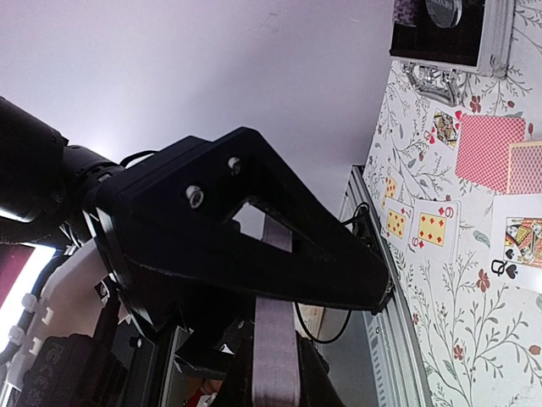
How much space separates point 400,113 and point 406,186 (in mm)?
113

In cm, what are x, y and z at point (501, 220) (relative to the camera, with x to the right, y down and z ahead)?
(16.8, 1.3, 16.6)

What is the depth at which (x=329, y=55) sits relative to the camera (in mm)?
470

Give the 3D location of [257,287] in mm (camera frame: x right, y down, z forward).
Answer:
(-4, 23, 77)

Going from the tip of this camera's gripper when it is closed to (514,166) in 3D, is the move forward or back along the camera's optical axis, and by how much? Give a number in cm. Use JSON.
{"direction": "forward", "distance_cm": 6.2}

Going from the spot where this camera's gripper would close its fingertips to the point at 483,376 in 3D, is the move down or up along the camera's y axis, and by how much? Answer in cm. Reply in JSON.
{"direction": "down", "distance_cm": 9.6}

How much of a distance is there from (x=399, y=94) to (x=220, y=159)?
0.386 metres

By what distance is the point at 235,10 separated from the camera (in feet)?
1.363

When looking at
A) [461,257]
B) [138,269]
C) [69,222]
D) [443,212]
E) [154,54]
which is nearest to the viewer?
[138,269]

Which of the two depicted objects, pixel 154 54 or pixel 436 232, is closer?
pixel 436 232

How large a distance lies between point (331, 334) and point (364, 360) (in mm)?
224

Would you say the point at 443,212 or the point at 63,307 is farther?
the point at 443,212

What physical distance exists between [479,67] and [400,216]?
0.800 ft

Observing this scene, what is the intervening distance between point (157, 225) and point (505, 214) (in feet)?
0.717

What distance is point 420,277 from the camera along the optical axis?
310 mm

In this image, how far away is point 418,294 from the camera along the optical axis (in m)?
0.308

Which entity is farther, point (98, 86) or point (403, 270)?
point (98, 86)

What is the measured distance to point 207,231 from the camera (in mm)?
76

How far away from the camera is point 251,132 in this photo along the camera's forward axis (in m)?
0.108

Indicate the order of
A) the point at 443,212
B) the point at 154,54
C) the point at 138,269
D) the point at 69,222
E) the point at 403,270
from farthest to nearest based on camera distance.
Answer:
the point at 154,54
the point at 403,270
the point at 443,212
the point at 69,222
the point at 138,269

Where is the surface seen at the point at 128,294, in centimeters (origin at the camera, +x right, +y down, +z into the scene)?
(-5.5, 3.5, 9.8)

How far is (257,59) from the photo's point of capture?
0.477 m

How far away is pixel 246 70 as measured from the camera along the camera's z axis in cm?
49.0

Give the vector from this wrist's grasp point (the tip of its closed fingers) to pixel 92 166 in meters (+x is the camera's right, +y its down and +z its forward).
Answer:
(-0.102, -0.072, 0.047)

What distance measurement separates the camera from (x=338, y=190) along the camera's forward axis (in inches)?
26.22

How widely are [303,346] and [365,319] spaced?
441 mm

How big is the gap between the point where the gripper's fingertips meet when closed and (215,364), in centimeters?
5.4
